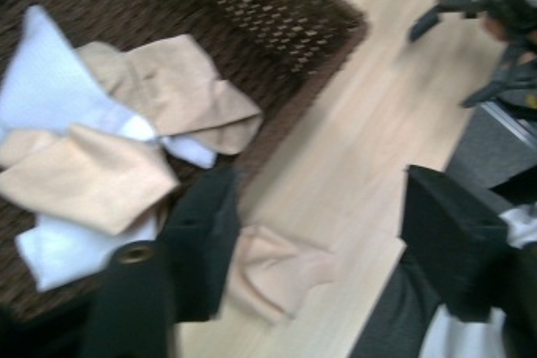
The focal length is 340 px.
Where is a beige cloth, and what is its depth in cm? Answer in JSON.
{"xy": [96, 178], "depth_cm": 23.5}
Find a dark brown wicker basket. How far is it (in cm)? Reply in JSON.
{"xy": [278, 32], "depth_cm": 30.0}
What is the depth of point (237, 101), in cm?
29.6
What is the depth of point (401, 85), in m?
0.396
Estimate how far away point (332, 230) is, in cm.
33.1
